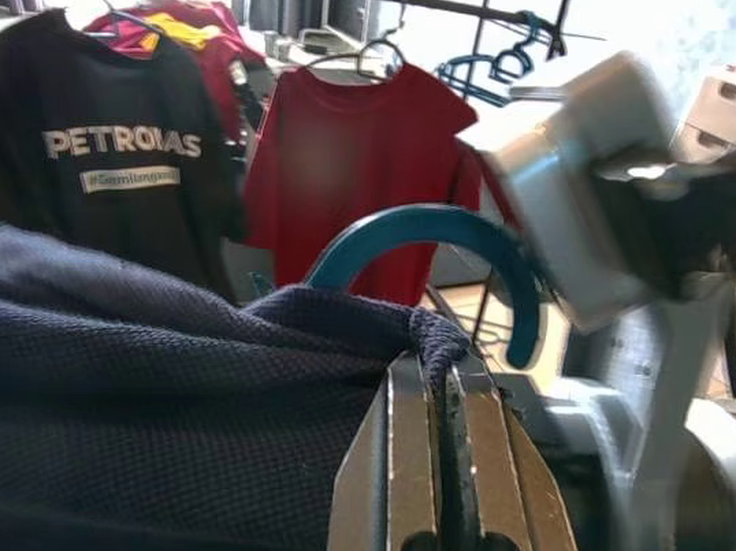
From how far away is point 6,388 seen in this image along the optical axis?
9.9 cm

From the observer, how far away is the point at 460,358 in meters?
0.091

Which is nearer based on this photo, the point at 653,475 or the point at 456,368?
the point at 456,368

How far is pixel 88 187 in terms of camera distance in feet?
2.539

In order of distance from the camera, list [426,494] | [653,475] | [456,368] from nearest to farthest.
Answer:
[426,494] < [456,368] < [653,475]

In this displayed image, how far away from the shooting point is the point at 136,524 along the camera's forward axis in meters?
0.091

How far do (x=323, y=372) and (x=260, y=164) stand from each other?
2.596ft

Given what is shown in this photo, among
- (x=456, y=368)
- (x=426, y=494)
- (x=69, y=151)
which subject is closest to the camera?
(x=426, y=494)

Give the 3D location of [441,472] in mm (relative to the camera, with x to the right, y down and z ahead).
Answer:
(10, 27, 74)

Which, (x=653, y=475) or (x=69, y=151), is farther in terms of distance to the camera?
(x=69, y=151)

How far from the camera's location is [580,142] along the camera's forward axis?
0.334 ft

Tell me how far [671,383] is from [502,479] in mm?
63

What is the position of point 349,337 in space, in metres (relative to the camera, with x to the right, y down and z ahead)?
(-0.004, 0.012, 0.111)

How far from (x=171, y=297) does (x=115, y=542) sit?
1.73 inches

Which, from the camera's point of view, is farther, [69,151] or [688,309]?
[69,151]

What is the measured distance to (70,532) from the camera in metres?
0.094

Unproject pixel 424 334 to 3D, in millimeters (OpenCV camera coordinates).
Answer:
(10, 11, 101)

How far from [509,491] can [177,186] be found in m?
0.824

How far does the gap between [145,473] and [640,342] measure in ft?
0.332

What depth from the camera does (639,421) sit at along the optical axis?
4.60 inches

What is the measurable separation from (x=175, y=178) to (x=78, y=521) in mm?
782

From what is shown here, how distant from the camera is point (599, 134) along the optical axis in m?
0.101

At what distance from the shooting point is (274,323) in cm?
11.4
